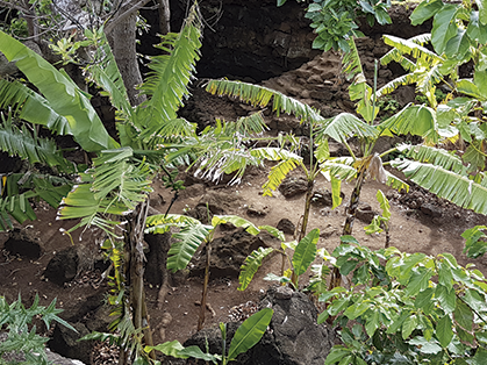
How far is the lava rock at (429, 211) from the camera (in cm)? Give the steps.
Opposite edges: (419, 206), (442, 215)
Real span ≈ 35.9 cm
Span in pixels = √((442 - 419)² + (215 - 206)²) = 25 px
Focal length ≈ 510 px
Distance from the camera = focal length · real span / span in pixels = 510 · 35.9 / 25 = 732.4 cm
